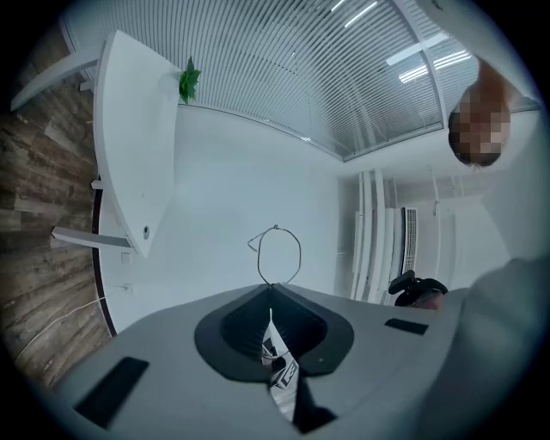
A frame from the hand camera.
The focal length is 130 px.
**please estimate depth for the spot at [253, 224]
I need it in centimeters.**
approximately 104.5 cm

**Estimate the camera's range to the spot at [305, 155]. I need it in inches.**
approximately 46.6 in

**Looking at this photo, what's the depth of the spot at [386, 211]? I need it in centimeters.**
approximately 115.1 cm

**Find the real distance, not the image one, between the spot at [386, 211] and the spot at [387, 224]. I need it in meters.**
approximately 0.140 m

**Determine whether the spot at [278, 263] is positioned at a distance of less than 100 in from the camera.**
yes

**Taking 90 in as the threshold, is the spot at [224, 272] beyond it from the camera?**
no

